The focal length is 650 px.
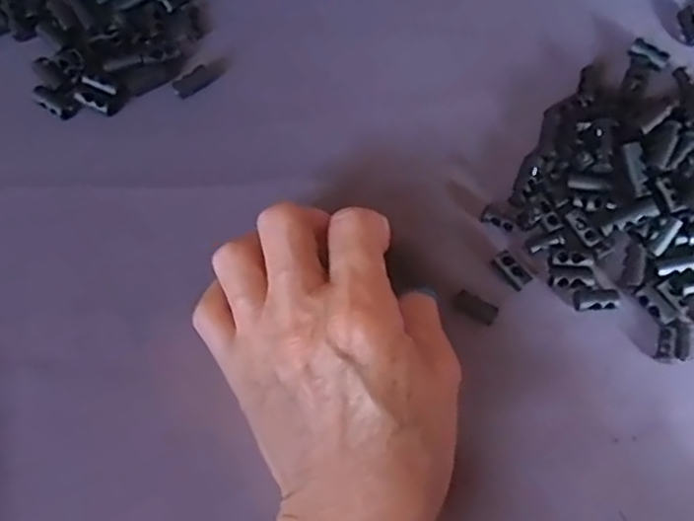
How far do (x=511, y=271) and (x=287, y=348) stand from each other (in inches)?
4.31

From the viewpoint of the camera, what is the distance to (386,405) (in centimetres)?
22.2

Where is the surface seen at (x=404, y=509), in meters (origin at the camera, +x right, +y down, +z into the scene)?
(0.020, 0.085, 0.220)

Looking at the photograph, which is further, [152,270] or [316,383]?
[152,270]

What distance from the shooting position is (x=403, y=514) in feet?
0.723

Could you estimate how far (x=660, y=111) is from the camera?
29.7 cm

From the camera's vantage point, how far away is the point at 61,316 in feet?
0.931

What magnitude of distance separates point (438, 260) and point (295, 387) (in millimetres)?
95

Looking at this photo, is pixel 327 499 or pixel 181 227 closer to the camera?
pixel 327 499

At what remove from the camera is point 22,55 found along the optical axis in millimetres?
310

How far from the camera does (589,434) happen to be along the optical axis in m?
0.273

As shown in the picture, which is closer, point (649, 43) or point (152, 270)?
point (152, 270)

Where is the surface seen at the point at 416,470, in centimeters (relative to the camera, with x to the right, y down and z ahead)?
(2.4, 7.2, 22.4)

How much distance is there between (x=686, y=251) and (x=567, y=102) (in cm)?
8.7

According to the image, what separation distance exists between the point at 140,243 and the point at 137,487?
0.343ft

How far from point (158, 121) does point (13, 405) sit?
0.139 meters

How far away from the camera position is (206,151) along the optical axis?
0.992 feet

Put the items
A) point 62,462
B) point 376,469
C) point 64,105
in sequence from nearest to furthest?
point 376,469 < point 62,462 < point 64,105

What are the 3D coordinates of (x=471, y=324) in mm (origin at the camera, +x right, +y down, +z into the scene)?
(54, 28, 281)

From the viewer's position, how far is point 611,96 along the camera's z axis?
1.008ft

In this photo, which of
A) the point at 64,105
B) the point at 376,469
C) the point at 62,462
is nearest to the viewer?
the point at 376,469

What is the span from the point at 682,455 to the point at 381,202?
0.166m

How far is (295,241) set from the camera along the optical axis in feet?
0.796
